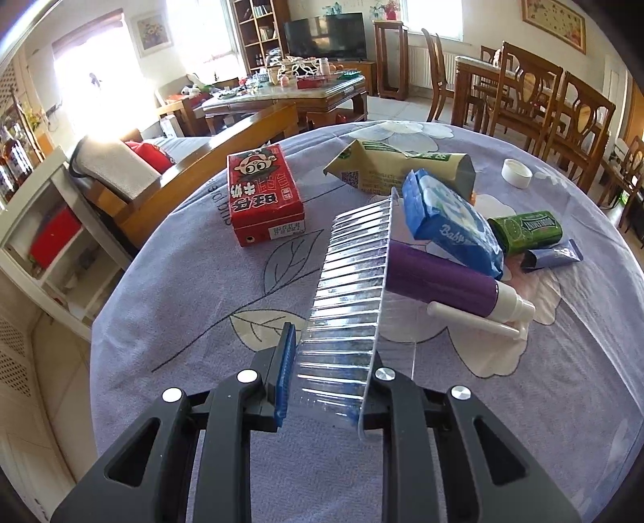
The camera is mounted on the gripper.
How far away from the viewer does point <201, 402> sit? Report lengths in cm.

7.1 centimeters

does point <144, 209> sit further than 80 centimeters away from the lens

nope

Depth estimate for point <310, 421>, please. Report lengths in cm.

9.9 centimeters

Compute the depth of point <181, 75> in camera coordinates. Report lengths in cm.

210.0 centimeters

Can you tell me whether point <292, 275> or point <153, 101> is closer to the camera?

point <292, 275>

